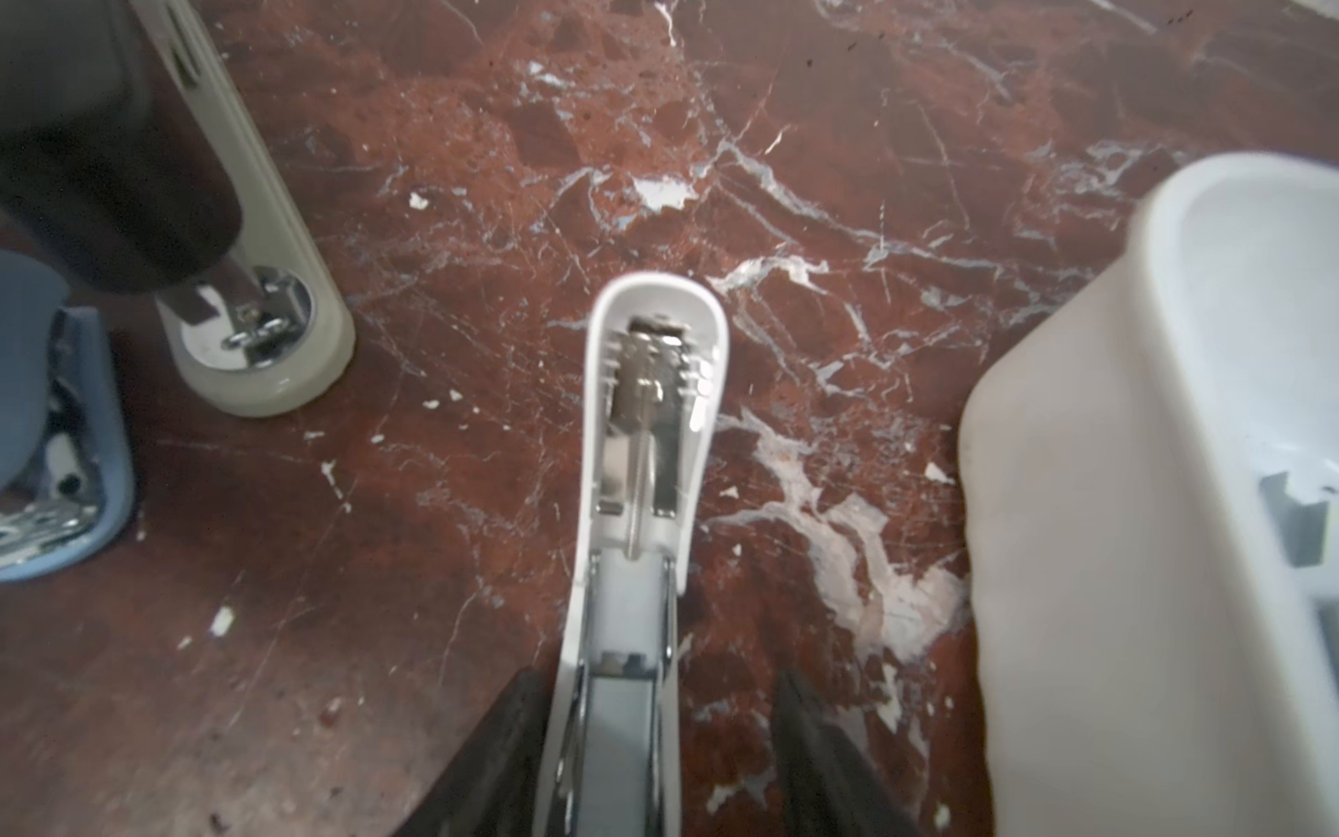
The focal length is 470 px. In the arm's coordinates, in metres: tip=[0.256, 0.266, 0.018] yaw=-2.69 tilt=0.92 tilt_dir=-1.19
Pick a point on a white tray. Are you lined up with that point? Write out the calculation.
White tray: at (1086, 508)
Where the gripper would land if lowered vertically: (646, 691)
Error right in the image ≈ 0.077 m
Error up in the image ≈ 0.028 m
Image right, in the arm's axes = (cos(yaw), sin(yaw)) = (cos(-2.69), sin(-2.69)) = (-0.900, -0.436)
Image up, in the arm's axes = (-sin(yaw), cos(yaw)) = (0.436, -0.900)
Move = error right × image right + error up × image up = 0.077 × (-0.900, -0.436) + 0.028 × (0.436, -0.900) = (-0.057, -0.059) m
New position = tip + move = (0.256, 0.266) + (-0.057, -0.059) = (0.199, 0.207) m
Length of the move = √((-0.057)² + (-0.059)²) = 0.082 m
Lined up (within 0.02 m)? 0.082 ≥ 0.02, so no
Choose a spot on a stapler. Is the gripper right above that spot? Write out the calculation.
Stapler: at (653, 448)
Where the gripper would land if lowered vertically: (646, 691)
Error right in the image ≈ -0.001 m
Error up in the image ≈ 0.042 m
Image right, in the arm's axes = (cos(yaw), sin(yaw)) = (cos(-2.69), sin(-2.69)) = (-0.900, -0.436)
Image up, in the arm's axes = (-sin(yaw), cos(yaw)) = (0.436, -0.900)
Move = error right × image right + error up × image up = -0.001 × (-0.900, -0.436) + 0.042 × (0.436, -0.900) = (0.019, -0.037) m
New position = tip + move = (0.256, 0.266) + (0.019, -0.037) = (0.275, 0.229) m
Length of the move = √(0.019² + (-0.037)²) = 0.042 m
Lined up (within 0.02 m)? 0.042 ≥ 0.02, so no
